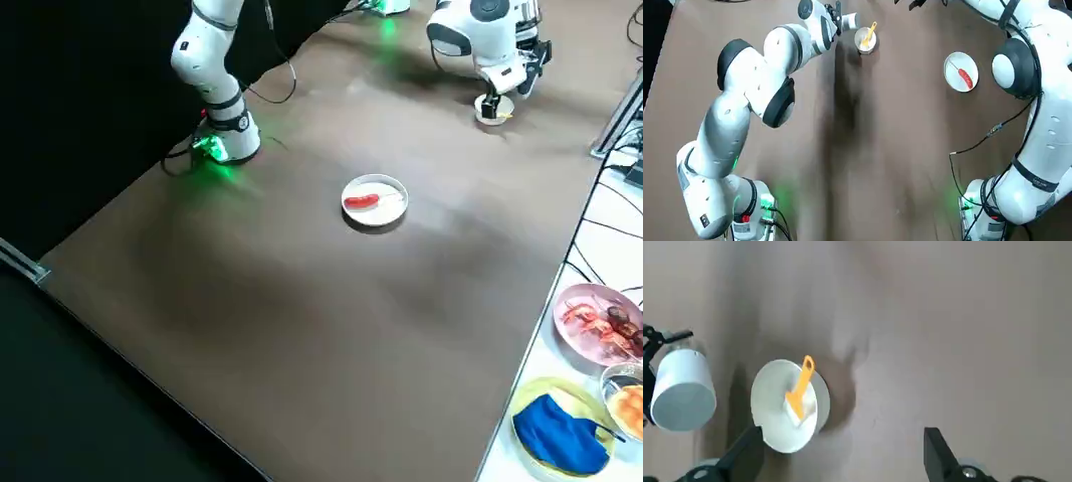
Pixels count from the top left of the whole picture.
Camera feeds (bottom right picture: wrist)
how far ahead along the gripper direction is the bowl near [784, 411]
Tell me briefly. 243 millimeters more.
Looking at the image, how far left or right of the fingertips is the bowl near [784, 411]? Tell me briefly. Best guess: 105 millimeters to the left.
